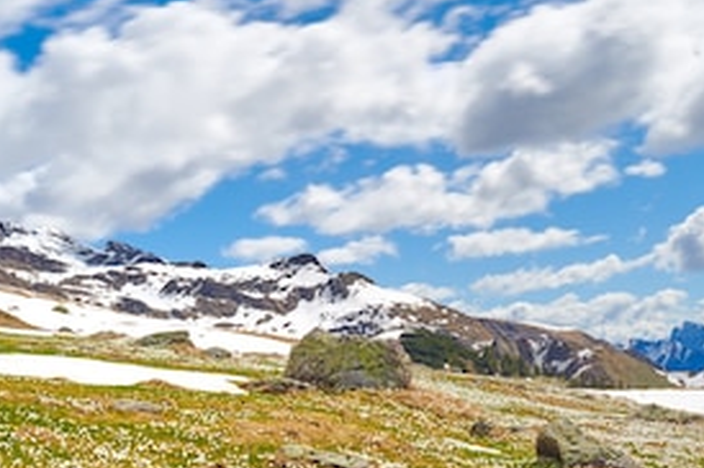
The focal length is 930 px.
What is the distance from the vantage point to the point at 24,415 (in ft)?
140

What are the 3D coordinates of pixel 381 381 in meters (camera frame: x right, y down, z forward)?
(2.51, 12.86, 79.52)

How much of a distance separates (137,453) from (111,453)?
1.26m

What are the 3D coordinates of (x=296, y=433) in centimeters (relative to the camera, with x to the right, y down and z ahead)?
(-290, 1049, 4822)

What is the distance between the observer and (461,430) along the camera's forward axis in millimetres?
67132

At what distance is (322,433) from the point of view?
163 feet

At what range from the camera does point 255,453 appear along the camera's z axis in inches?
1588

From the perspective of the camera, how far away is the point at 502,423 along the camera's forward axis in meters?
76.0

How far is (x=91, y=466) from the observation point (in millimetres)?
33809

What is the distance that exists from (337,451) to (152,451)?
365 inches

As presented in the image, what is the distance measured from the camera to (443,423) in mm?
68870

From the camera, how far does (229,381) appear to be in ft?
236

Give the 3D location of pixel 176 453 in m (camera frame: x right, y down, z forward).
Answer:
(-7.39, 9.29, 38.67)

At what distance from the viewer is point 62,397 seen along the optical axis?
5161cm

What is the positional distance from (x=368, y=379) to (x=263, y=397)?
16.3 meters
